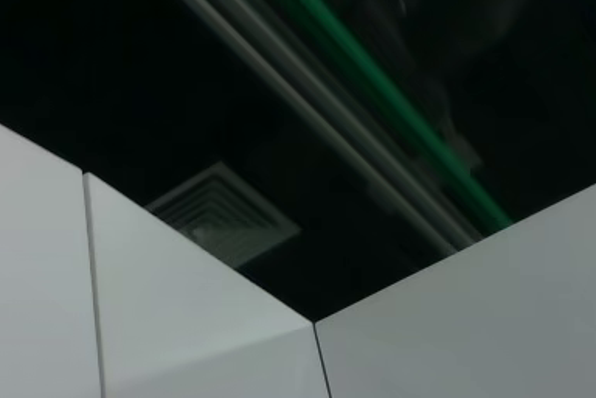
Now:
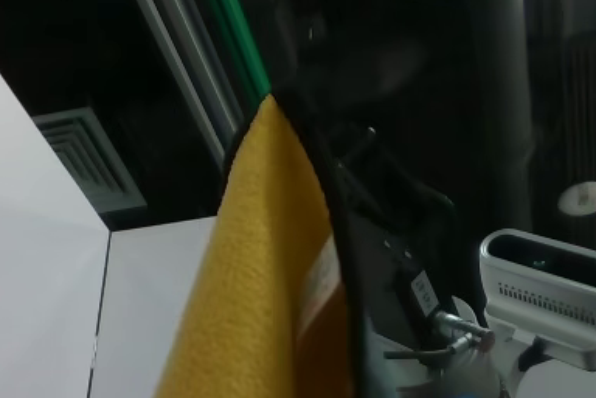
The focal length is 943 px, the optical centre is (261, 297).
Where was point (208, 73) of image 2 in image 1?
[322, 88]
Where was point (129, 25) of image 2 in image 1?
[232, 72]
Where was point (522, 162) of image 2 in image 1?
out of view
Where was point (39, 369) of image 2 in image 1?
out of view
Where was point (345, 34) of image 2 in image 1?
out of view
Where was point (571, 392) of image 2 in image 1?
out of view
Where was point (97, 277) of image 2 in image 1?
[318, 376]
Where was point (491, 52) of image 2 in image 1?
out of view
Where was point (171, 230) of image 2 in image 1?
[373, 303]
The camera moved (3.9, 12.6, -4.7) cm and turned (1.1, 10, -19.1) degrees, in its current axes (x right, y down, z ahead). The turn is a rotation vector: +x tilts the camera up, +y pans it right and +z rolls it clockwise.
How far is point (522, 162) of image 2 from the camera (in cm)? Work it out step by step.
In image 1: out of view, so can't triangulate
Estimated depth ≈ 392.5 cm
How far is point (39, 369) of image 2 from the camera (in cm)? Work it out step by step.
In image 1: out of view, so can't triangulate
Estimated depth ≈ 99.0 cm
